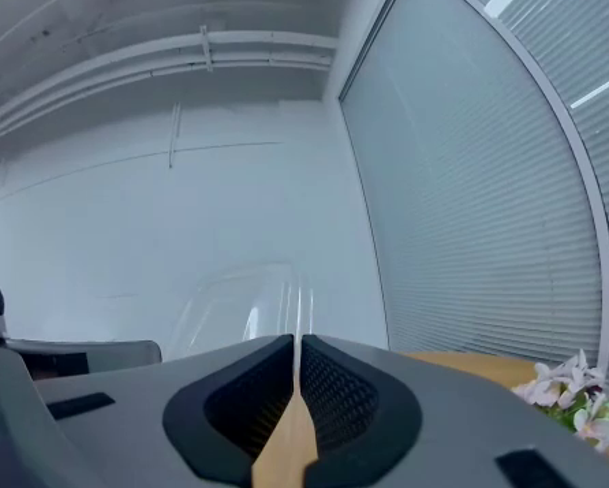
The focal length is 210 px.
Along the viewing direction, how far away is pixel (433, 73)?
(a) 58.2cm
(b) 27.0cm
a
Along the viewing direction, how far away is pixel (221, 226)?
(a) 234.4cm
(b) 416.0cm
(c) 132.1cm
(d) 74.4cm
c
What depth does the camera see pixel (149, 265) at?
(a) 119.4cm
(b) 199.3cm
a
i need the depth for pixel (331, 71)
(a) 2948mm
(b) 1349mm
b
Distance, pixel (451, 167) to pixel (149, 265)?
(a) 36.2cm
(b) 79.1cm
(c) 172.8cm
c
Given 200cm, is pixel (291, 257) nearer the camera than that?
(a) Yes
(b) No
a
